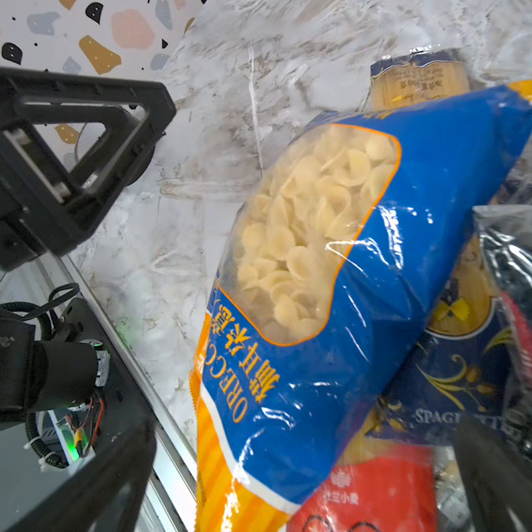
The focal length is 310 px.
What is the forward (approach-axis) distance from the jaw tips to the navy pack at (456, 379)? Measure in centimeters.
The navy pack at (456, 379) is 4.6 centimeters ahead.
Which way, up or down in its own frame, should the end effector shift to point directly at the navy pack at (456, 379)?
For pointing at the navy pack at (456, 379), the required vertical shift in the end effector's frame is down.
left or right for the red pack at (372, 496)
Right, I think.
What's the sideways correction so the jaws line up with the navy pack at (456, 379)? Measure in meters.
0.075 meters right to line up with the navy pack at (456, 379).
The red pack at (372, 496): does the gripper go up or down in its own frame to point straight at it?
For pointing at the red pack at (372, 496), the required vertical shift in the gripper's frame is down.
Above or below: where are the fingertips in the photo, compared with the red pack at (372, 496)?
The fingertips appear above the red pack at (372, 496) in the photo.
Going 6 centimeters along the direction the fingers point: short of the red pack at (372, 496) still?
No
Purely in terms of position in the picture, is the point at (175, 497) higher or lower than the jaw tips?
The point at (175, 497) is lower in the picture.
